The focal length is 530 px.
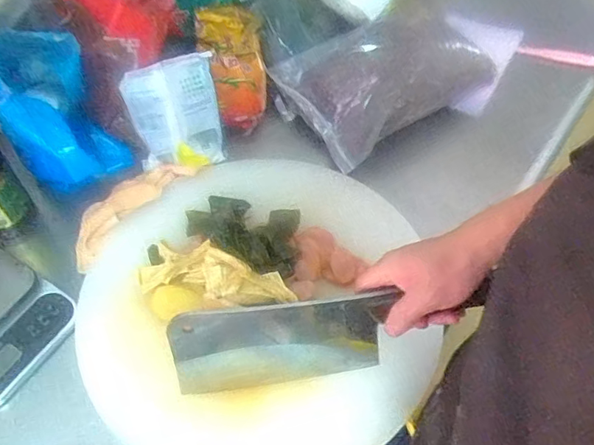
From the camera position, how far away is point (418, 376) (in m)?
0.551

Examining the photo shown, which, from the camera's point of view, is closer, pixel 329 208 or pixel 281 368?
pixel 281 368

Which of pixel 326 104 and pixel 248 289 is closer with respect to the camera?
pixel 248 289

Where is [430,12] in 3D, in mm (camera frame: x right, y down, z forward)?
(252, -395, 992)

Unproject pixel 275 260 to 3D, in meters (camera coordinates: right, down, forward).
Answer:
(-0.025, 0.045, 0.618)

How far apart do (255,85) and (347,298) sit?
43.0 centimetres

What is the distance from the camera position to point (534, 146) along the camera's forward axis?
0.818 m

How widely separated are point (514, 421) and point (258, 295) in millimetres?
355

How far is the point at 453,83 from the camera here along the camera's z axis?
2.601ft

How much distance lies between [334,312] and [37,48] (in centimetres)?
47.4

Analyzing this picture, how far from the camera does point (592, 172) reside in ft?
0.949

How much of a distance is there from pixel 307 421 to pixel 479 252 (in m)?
0.256

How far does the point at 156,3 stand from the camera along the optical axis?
2.225 ft

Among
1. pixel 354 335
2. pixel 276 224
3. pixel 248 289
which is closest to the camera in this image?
pixel 354 335

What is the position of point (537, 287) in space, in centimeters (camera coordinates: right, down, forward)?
(13.0, 3.5, 28.4)

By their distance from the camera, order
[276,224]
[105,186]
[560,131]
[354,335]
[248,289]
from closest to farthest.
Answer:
[354,335]
[248,289]
[276,224]
[105,186]
[560,131]

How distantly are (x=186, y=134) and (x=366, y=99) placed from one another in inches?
10.15

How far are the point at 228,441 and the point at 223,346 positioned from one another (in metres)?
0.114

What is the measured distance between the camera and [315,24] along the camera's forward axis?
848mm

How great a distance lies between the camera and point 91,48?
0.638 metres

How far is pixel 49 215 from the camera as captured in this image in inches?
27.55

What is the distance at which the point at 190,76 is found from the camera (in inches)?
27.17

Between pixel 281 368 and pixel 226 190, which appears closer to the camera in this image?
pixel 281 368
